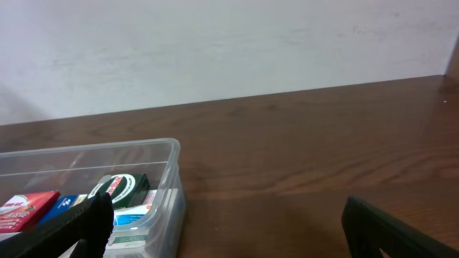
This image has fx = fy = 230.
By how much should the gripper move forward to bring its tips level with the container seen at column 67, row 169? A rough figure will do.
approximately 19 centimetres

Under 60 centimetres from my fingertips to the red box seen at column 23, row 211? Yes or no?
yes

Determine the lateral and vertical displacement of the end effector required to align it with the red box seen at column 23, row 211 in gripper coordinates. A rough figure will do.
26 centimetres to the left, 15 centimetres down

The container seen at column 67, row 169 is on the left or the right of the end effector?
left

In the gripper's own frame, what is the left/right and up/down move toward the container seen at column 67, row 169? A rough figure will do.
22 centimetres to the left, 11 centimetres down

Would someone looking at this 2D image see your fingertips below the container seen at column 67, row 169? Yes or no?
yes

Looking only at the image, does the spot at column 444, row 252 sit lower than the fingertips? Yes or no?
yes

